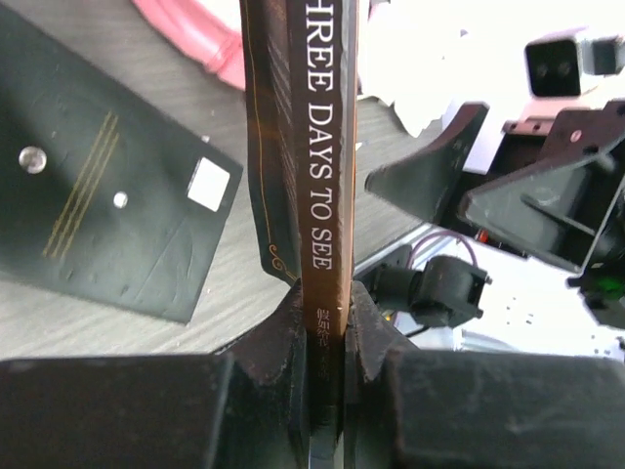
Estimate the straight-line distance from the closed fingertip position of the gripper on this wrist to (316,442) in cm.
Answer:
5.2

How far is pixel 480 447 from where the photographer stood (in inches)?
1.16

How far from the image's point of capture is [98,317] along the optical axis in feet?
1.052

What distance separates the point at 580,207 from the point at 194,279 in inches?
11.38

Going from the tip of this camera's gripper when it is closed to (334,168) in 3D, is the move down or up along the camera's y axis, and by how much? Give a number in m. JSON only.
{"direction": "up", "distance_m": 0.031}

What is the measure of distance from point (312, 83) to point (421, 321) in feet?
1.607

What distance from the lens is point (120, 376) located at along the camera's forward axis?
0.034 meters

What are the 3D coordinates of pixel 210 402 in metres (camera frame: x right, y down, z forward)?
(-0.008, 0.014, 0.035)

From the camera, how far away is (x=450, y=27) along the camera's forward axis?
67.9cm

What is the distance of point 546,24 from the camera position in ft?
2.087

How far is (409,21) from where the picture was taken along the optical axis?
611mm

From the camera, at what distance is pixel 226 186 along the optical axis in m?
0.382

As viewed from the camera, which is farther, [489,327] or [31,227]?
[489,327]

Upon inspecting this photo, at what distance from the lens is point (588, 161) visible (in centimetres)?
21.3

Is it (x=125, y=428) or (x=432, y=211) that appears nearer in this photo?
(x=125, y=428)

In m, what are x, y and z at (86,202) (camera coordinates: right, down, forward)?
(-0.153, -0.022, 0.293)

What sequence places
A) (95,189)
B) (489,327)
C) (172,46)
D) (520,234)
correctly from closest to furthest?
(520,234), (95,189), (172,46), (489,327)

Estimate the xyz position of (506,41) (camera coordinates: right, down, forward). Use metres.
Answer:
(0.321, -0.319, 0.679)

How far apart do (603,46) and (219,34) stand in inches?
10.47

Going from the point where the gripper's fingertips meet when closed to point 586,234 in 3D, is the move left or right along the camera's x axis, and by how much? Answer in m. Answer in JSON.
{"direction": "right", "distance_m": 0.144}

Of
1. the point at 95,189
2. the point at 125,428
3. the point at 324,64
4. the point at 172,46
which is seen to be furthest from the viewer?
the point at 172,46

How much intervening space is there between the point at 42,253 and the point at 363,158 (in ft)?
1.309

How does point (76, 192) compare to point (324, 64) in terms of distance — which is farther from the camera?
point (76, 192)

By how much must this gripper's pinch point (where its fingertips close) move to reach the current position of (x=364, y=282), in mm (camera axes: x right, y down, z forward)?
(67, 47, 424)

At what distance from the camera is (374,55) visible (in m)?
0.515

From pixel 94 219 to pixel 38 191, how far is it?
38mm

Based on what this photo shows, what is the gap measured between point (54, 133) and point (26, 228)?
63 millimetres
